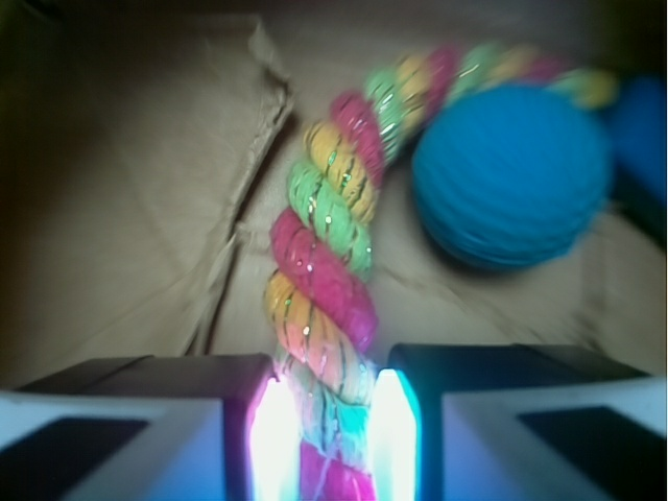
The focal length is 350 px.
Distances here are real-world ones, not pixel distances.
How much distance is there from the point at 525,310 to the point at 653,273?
1.67 inches

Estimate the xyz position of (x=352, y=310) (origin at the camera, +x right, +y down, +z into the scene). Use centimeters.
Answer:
(0.8, 1.3, 8.3)

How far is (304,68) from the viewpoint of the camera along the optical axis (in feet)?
0.326

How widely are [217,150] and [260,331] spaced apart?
0.053 metres

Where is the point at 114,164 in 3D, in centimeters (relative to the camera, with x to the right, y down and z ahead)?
(-6.1, -2.8, 10.1)

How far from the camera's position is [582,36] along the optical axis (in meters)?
0.088

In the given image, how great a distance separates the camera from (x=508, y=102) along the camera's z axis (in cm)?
7.0

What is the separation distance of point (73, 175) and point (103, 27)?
51mm

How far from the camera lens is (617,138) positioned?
0.078 meters

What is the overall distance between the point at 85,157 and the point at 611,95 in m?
0.152

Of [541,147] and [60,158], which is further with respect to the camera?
[60,158]

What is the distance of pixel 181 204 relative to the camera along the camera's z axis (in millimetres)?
99

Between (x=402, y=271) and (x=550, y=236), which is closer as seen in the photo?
(x=550, y=236)

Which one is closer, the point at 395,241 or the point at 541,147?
the point at 541,147

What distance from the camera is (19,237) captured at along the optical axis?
0.331 ft

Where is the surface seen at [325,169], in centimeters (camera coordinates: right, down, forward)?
(0.2, -2.2, 8.9)

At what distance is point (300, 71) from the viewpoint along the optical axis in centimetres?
9.9

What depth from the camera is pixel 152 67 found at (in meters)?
0.103

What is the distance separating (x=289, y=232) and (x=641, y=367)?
107 millimetres

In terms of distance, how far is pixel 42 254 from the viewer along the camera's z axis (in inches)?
3.94

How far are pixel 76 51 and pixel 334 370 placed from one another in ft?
0.421
